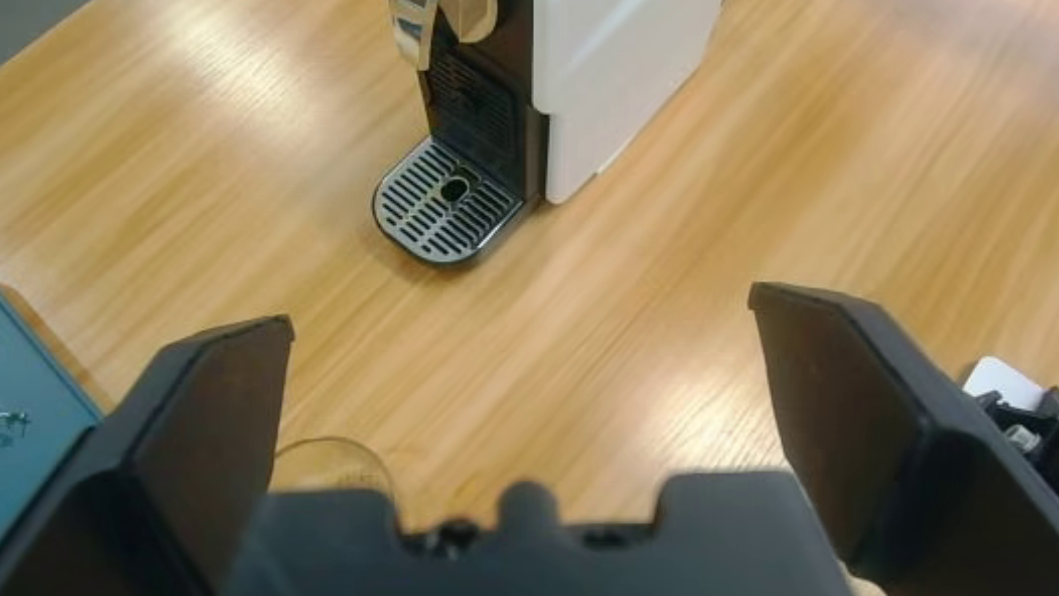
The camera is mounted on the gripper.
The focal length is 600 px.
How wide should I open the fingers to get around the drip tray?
around 8.1 cm

